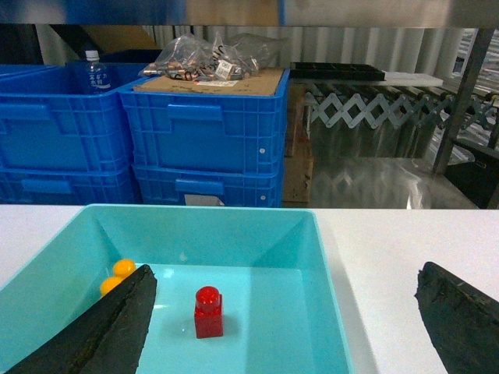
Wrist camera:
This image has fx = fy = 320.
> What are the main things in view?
Teal tray, red object, orange round objects, blue crates, white tabletop, black gripper fingers
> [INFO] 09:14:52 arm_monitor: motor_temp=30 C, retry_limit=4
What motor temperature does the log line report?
30 C
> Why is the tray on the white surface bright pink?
The tray isn't pink; it is teal.
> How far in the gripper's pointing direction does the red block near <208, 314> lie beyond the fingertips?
approx. 15.6 cm
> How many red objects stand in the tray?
One
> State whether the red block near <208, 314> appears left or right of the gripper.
left
